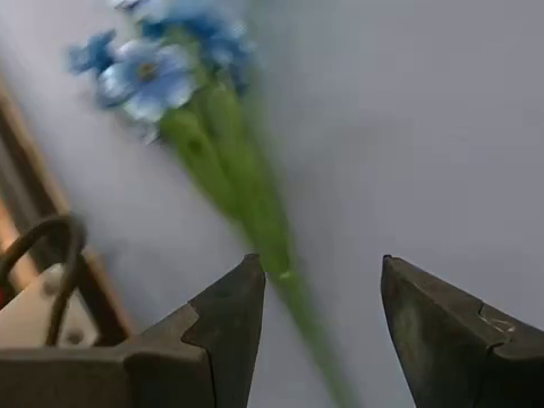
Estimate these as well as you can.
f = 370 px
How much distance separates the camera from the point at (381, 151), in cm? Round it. 18cm.
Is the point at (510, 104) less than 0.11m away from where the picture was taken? No.
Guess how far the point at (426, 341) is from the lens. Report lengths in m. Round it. 0.08m.
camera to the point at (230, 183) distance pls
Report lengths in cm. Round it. 18cm.
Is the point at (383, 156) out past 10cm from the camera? Yes.
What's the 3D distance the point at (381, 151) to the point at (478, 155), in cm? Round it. 4cm.
